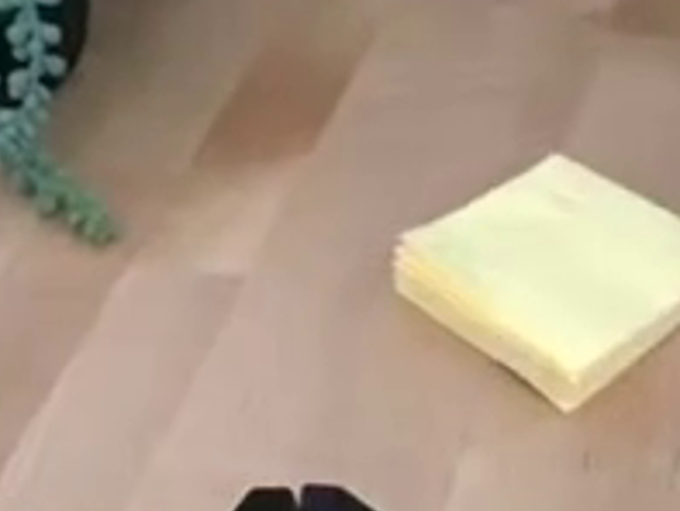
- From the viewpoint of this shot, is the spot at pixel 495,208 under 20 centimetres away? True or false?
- false
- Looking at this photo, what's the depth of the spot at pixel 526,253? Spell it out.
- thirty-eight centimetres
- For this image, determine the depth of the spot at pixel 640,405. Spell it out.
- thirty-five centimetres
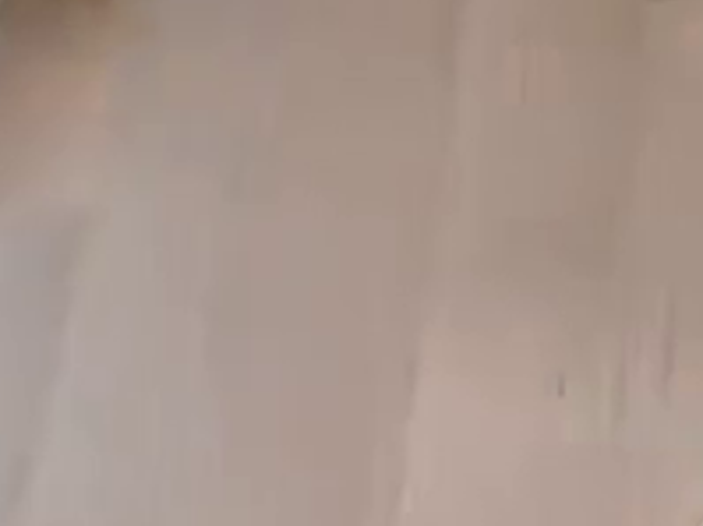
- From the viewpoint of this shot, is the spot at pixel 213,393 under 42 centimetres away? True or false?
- true
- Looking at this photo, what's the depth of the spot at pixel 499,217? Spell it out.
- twenty-eight centimetres
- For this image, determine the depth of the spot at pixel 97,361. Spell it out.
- thirty centimetres
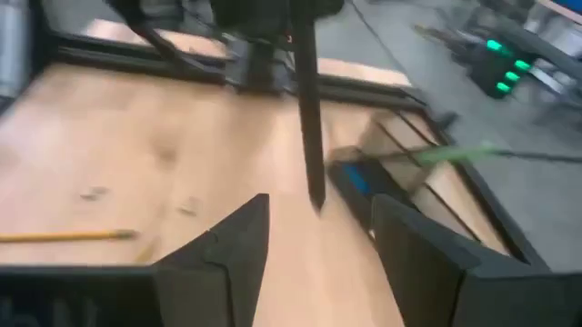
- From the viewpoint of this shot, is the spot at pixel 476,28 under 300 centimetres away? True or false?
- false
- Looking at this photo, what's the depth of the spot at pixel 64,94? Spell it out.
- forty-five centimetres
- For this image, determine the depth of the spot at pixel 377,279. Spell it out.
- thirty-five centimetres
